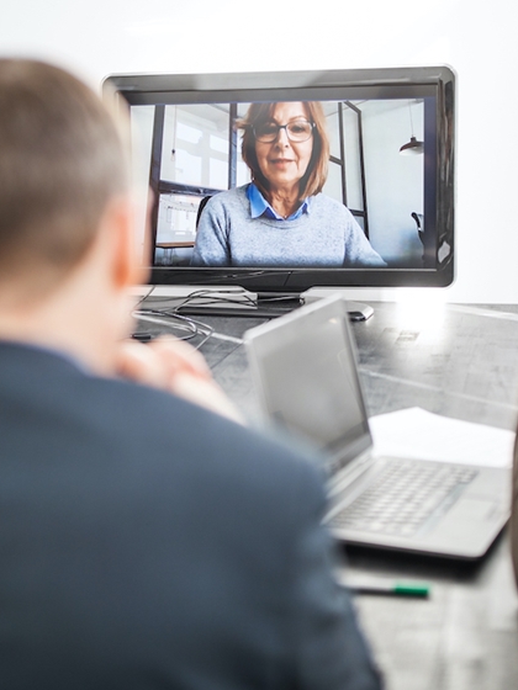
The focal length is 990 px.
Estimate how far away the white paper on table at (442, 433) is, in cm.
147.5
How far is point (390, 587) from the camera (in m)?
1.03
